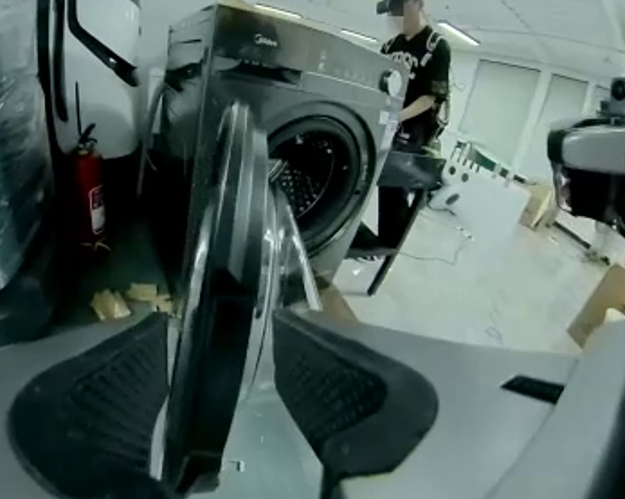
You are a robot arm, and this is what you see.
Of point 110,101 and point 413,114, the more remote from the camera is point 413,114.
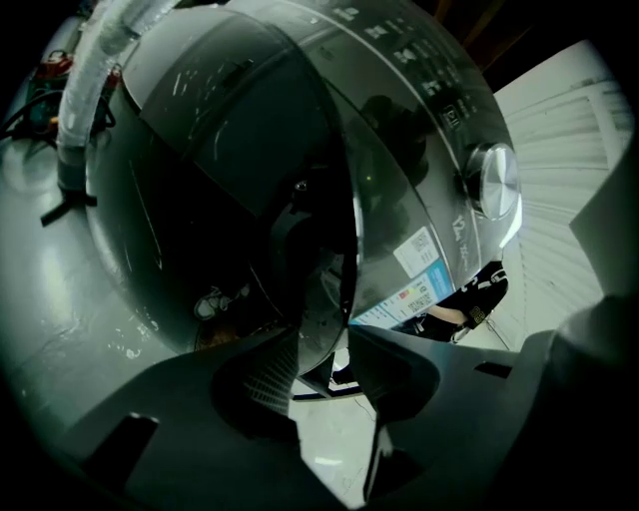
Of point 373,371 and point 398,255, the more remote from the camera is point 398,255.
